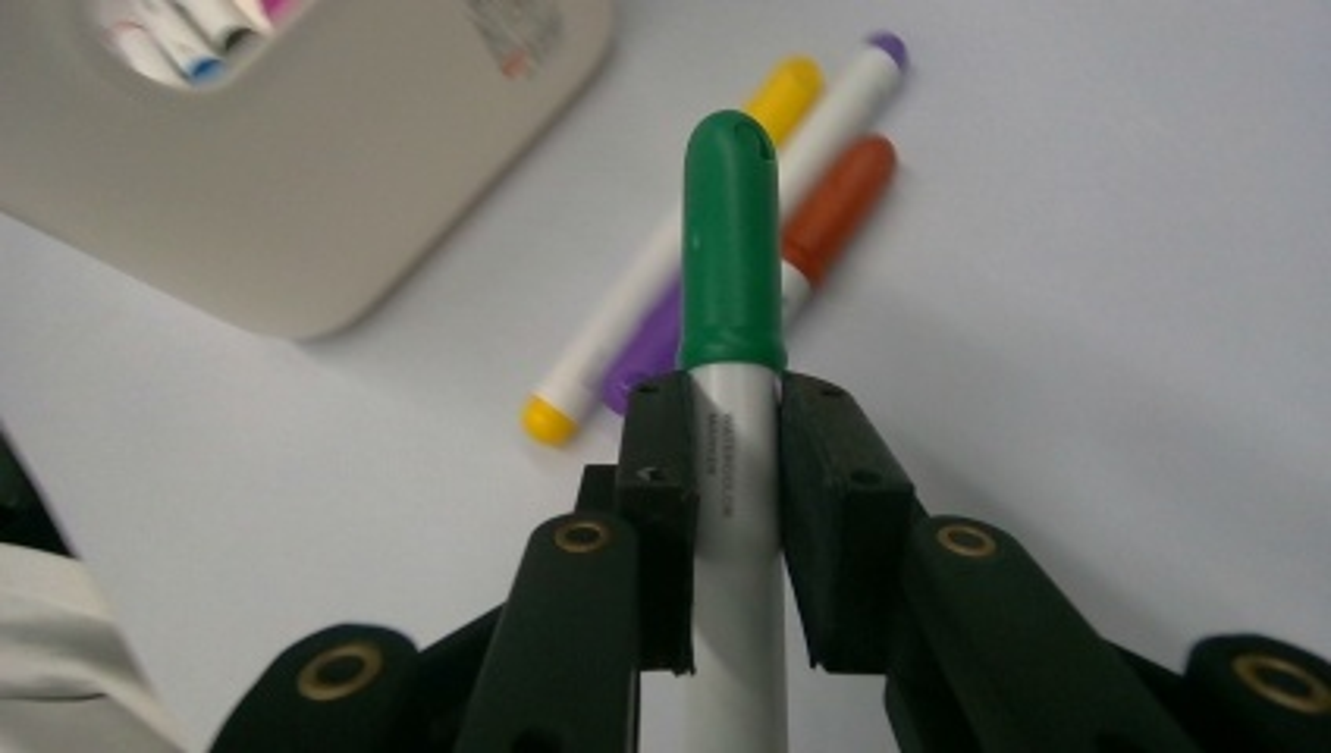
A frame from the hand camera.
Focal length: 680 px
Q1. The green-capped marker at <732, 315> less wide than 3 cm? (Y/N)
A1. Y

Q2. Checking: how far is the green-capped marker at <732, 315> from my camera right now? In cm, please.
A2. 10.6

